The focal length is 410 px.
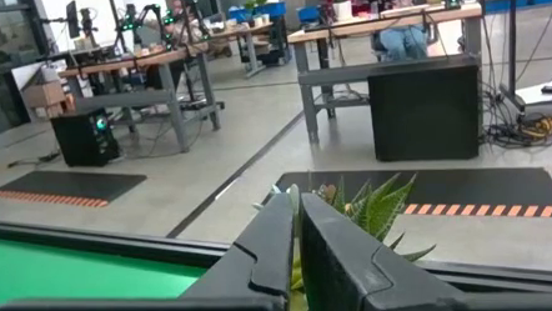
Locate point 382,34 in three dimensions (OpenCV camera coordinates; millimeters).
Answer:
(702, -799, 2669)

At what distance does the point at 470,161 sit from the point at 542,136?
20.01 inches

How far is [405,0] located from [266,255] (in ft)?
9.491

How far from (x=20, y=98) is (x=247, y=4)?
10.283 ft

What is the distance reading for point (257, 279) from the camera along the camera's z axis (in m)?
0.063

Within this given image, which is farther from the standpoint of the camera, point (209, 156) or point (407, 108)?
point (209, 156)

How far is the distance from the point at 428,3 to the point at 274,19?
2.486 metres

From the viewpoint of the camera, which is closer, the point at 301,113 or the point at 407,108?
the point at 407,108

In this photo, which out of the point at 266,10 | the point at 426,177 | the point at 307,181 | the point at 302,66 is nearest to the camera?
the point at 426,177

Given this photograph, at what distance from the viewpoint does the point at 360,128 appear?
305.9 centimetres

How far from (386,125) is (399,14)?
696 mm

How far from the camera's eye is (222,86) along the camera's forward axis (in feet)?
16.390

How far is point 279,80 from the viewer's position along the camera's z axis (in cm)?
496.9

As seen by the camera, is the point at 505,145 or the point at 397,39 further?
the point at 397,39

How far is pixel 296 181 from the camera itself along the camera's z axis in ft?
7.988

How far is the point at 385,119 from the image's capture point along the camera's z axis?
2374 millimetres

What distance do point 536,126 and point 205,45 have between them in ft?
8.305

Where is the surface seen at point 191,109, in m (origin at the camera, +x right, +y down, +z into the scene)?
(-0.783, -0.431, 3.734)

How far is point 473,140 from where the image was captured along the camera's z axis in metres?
2.238

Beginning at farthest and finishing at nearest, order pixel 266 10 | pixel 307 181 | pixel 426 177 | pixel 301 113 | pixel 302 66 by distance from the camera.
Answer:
pixel 266 10, pixel 301 113, pixel 302 66, pixel 307 181, pixel 426 177

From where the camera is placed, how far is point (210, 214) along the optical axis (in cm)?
226.0

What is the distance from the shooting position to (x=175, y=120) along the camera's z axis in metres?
3.313

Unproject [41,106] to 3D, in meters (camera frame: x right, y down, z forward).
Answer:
(-3.040, -0.633, 5.129)
